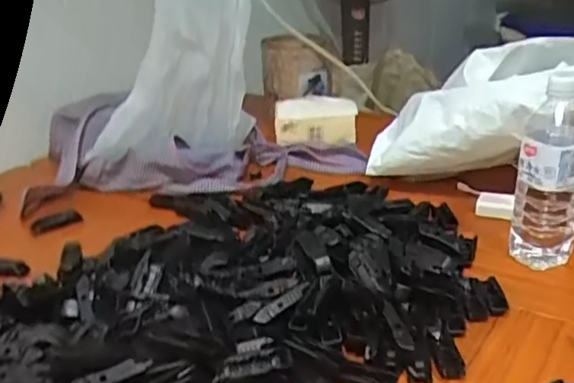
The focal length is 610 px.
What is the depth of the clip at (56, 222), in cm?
79.3
